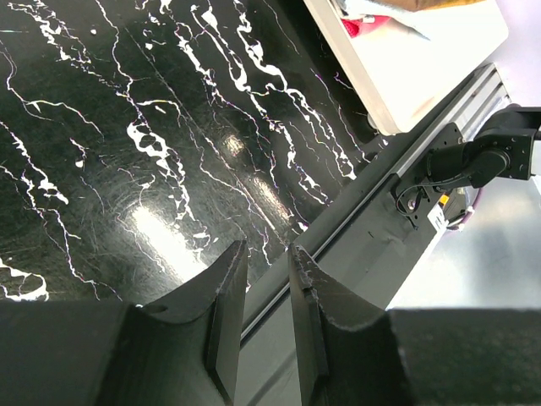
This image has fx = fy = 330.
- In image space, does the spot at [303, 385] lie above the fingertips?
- no
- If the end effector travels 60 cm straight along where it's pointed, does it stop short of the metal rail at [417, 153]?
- no
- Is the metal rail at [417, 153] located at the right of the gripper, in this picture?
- yes
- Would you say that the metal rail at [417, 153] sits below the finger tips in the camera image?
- no
